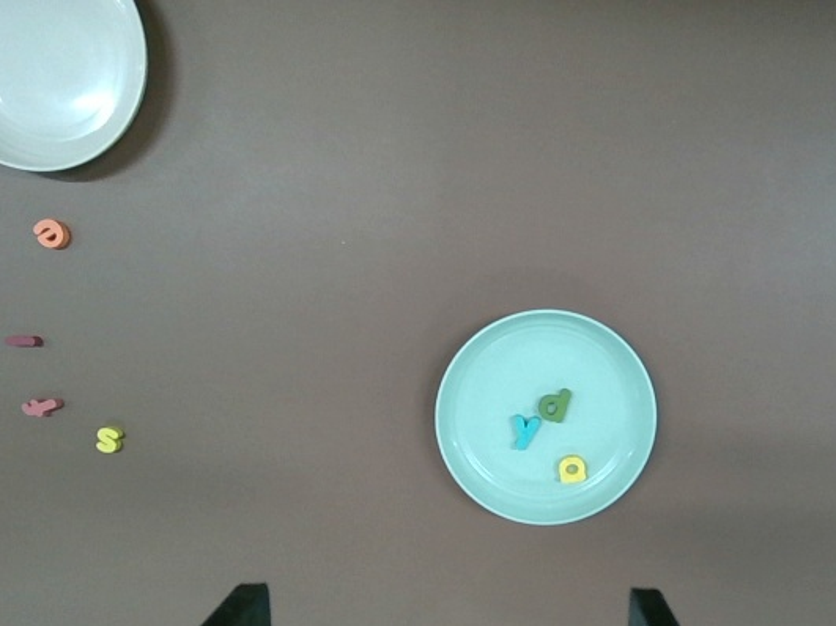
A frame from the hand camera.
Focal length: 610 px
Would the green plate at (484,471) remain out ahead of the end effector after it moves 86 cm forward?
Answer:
no
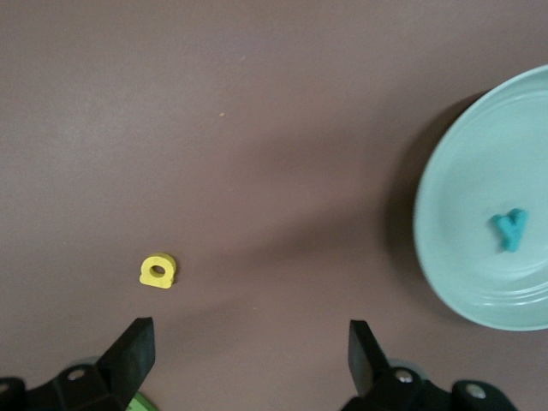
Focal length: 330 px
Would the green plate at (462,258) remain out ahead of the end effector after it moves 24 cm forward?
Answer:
no
